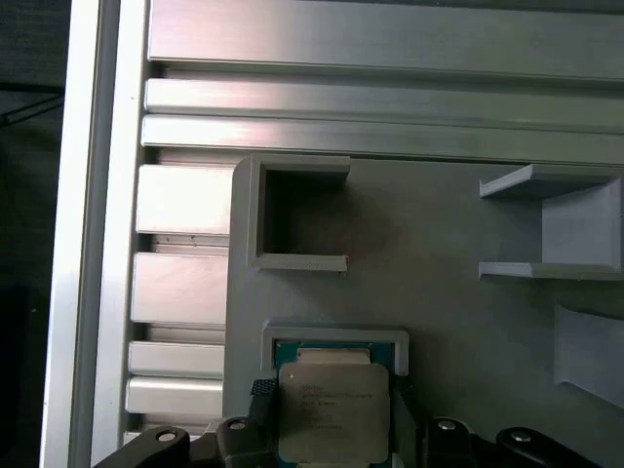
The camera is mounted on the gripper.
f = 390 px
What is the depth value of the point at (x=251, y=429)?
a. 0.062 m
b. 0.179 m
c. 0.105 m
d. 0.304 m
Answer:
c. 0.105 m
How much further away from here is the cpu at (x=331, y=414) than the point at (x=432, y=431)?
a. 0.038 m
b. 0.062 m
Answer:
a. 0.038 m
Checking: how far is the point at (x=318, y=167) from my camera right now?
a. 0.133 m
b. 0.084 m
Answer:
a. 0.133 m
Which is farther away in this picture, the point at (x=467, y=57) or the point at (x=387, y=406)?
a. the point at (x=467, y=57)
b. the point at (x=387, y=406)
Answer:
a. the point at (x=467, y=57)
